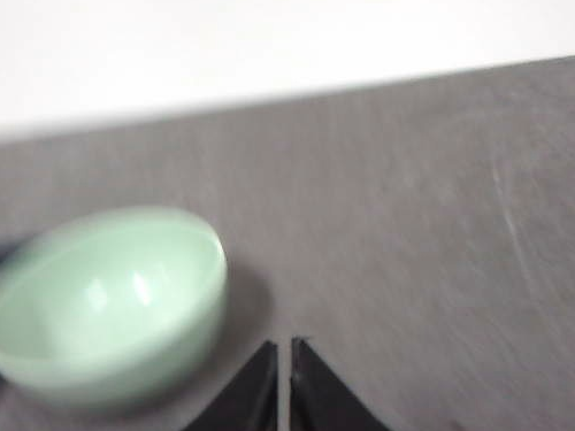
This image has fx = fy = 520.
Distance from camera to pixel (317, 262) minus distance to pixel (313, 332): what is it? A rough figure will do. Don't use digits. Six centimetres
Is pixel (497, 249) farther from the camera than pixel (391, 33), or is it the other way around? Pixel (391, 33)
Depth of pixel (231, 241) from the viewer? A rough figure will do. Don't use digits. Forty-two centimetres
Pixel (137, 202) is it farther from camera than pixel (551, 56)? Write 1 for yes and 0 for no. 0
